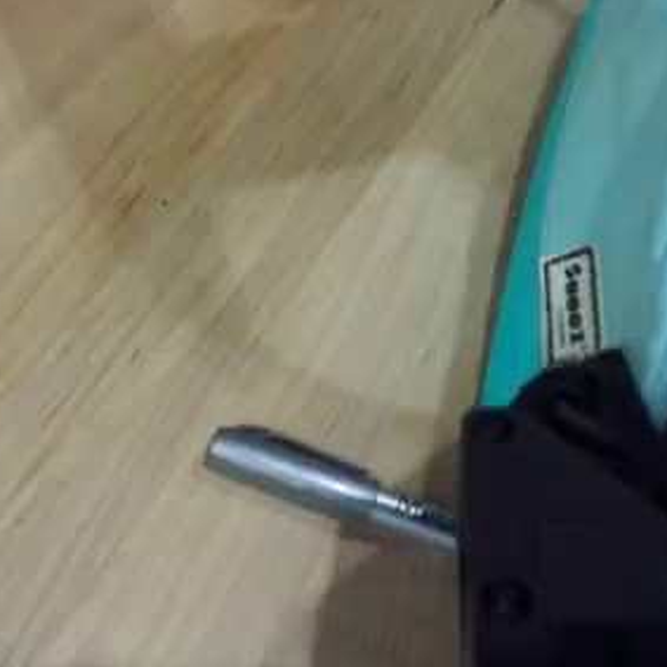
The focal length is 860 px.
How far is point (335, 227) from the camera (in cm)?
27.0
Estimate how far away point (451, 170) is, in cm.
29.4
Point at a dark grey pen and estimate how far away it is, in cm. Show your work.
Location: (326, 481)
Opposite edges: (324, 514), (346, 460)
Size in pixels = sqrt((346 - 324)^2 + (514 - 460)^2) = 58 px
Actual size ≈ 1.5 cm
Depth = focal length * actual size / size in pixels = 860 * 1.5 / 58 = 22.2 cm
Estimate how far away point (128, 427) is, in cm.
22.4
